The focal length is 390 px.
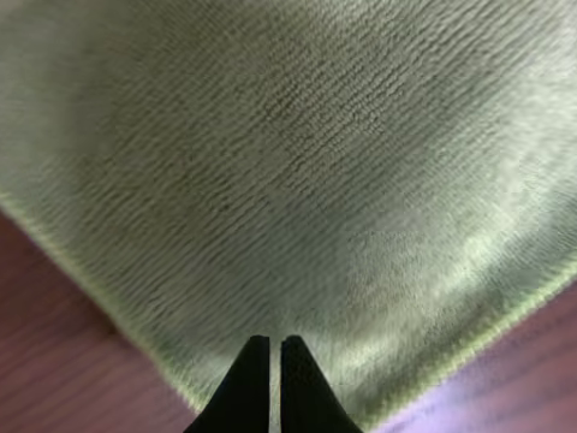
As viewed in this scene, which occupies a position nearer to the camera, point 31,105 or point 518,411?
point 31,105

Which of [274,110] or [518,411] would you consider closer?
[274,110]

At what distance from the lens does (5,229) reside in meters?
0.099

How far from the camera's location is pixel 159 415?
11.1 centimetres

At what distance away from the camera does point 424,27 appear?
93 mm

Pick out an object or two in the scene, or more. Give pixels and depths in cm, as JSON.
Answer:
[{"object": "cloth", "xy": [281, 181], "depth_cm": 9.8}]

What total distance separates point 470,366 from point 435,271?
0.032 m

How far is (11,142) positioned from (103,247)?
34 mm

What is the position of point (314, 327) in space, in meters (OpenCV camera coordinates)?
(0.007, 0.029, 0.101)

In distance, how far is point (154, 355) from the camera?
0.107 metres

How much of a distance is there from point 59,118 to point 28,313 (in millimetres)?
54

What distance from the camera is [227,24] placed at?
91 millimetres

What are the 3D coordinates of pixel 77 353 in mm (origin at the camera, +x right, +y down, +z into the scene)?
(-59, 38, 106)

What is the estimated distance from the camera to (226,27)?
0.091 meters

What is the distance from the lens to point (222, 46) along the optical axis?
0.092 metres

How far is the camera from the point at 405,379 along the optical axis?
0.358 feet

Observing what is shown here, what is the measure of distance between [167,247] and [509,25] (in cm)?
9.9
